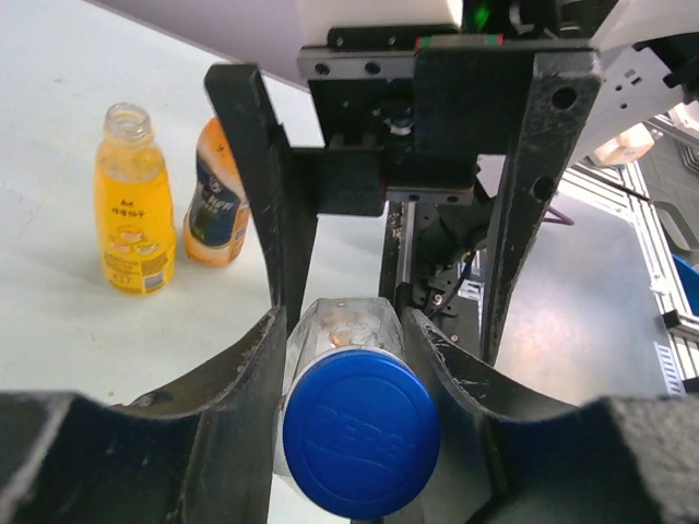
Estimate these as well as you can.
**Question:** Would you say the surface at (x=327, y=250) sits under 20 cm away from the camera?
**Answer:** no

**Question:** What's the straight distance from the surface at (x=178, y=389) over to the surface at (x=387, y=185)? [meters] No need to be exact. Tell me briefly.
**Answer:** The estimated distance from the surface at (x=387, y=185) to the surface at (x=178, y=389) is 0.17 m.

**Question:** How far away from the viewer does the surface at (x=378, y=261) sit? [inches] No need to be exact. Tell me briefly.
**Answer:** The range from the camera to the surface at (x=378, y=261) is 23 in.

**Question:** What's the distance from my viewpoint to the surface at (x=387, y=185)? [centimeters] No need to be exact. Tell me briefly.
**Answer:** The distance between the lens and the surface at (x=387, y=185) is 23 cm.

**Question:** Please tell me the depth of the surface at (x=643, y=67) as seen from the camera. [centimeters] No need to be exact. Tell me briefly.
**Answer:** Looking through the camera, the surface at (x=643, y=67) is about 38 cm away.

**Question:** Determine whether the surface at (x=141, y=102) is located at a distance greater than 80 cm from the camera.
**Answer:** no

